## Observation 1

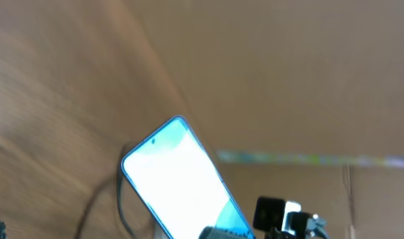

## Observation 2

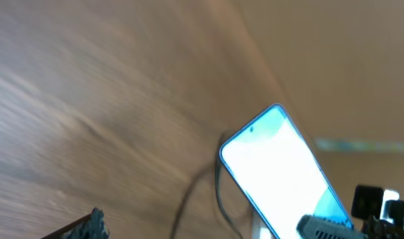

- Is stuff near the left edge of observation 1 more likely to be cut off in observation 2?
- no
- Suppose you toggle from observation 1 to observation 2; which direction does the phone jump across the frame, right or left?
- right
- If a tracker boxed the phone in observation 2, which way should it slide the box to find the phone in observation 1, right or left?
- left
